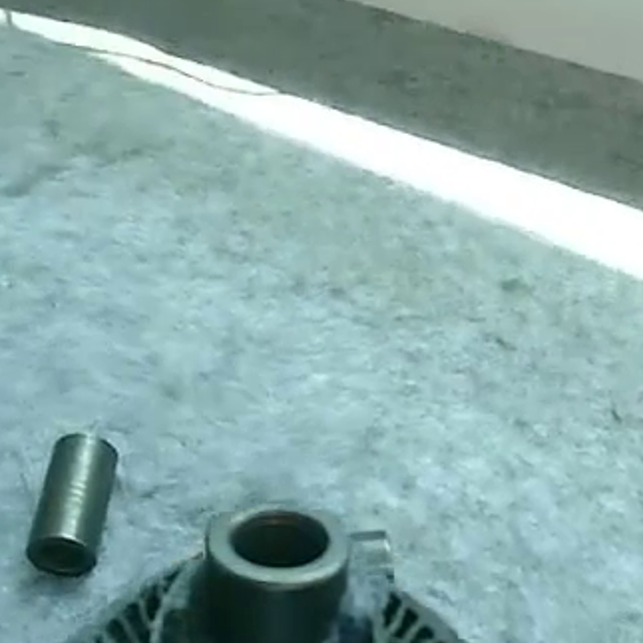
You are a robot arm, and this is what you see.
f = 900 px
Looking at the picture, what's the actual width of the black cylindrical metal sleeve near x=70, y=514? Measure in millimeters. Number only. 17
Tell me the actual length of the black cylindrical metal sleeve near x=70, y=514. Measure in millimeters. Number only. 38
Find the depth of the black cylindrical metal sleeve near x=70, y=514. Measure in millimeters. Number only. 230
